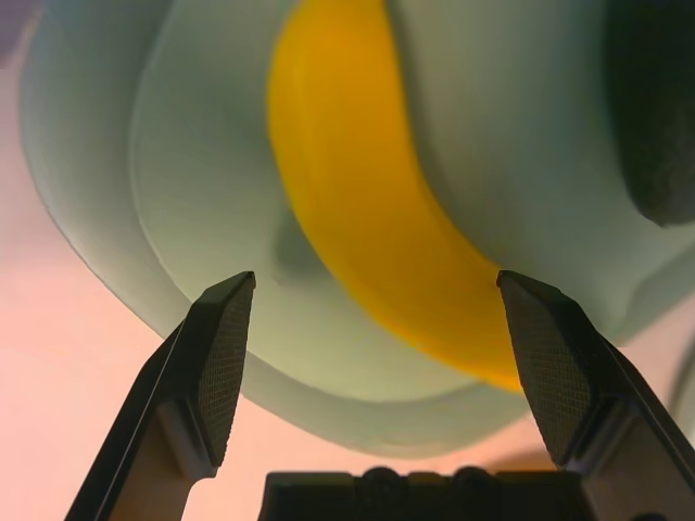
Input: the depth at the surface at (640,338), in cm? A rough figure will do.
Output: 18 cm
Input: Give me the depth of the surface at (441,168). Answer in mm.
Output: 149 mm
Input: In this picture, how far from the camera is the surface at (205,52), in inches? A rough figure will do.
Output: 5 in
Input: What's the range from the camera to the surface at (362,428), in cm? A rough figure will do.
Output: 19 cm
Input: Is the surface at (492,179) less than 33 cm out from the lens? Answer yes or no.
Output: Yes
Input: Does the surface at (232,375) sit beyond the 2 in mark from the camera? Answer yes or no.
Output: Yes
